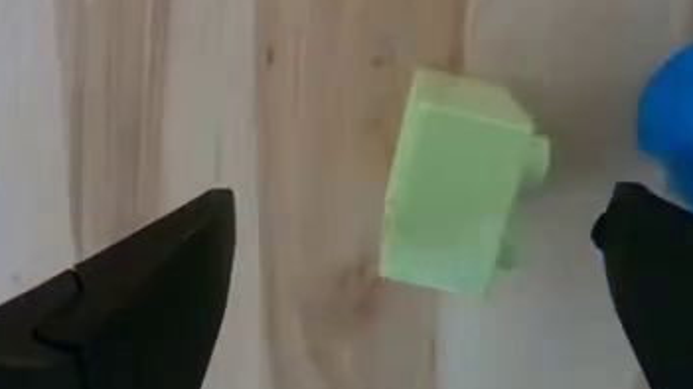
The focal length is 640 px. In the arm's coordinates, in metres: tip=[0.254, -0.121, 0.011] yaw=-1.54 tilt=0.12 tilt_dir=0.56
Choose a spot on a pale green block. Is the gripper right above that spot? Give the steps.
Pale green block: at (474, 156)
Going straight down, the gripper lands at: (418, 212)
Offset right in the image ≈ 0.008 m
Offset up in the image ≈ 0.011 m
Image right, in the arm's axes = (cos(yaw), sin(yaw)) = (cos(-1.54), sin(-1.54)) = (0.031, -1.000)
Image up, in the arm's axes = (-sin(yaw), cos(yaw)) = (1.000, 0.031)
Move = offset right × image right + offset up × image up = 0.008 × (0.031, -1.000) + 0.011 × (1.000, 0.031) = (0.011, -0.008) m
New position = tip + move = (0.254, -0.121) + (0.011, -0.008) = (0.265, -0.129) m
Distance to move = √(0.011² + (-0.008)²) = 0.014 m
Lined up (within 0.02 m)? 0.014 < 0.02, so yes
